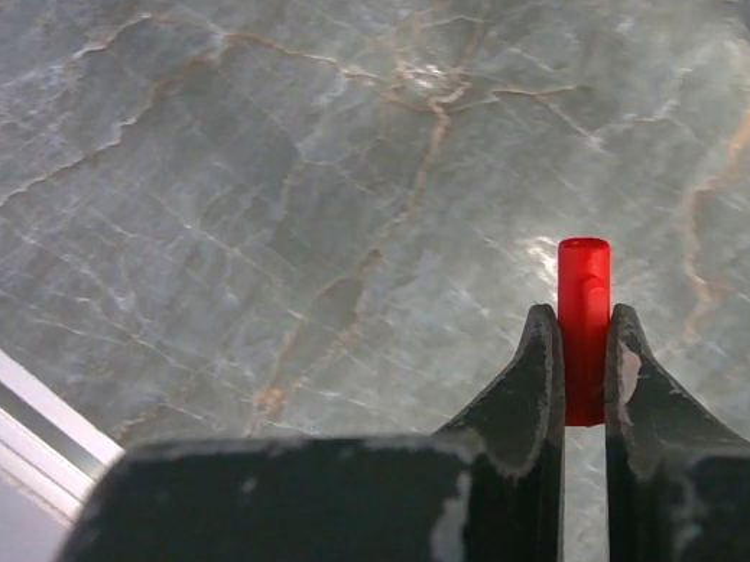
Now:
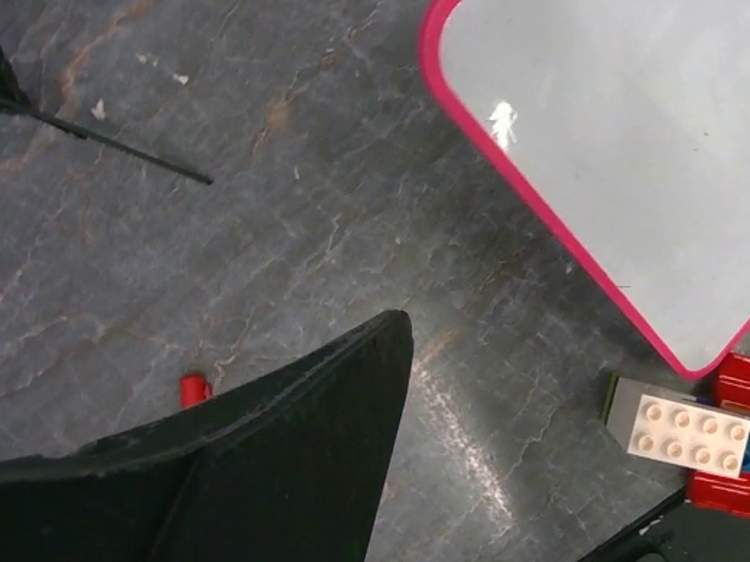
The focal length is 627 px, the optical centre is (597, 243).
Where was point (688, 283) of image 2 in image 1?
out of view
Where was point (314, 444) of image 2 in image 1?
on the gripper
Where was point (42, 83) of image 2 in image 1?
out of view
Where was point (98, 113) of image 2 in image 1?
out of view
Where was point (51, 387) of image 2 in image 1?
[158, 146]
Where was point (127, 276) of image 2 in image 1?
out of view
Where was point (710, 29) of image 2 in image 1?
out of view
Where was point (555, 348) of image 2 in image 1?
out of view
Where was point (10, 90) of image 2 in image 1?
out of view
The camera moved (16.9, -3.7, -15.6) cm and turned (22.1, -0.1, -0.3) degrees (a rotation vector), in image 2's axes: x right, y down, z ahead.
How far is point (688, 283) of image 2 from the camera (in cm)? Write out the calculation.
Match in image 1: out of view, so can't triangulate
Depth by eye ≈ 32.9 cm
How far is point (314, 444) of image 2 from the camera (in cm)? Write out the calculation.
Match in image 1: it moves with the camera, so can't triangulate
Depth by eye ≈ 9.6 cm
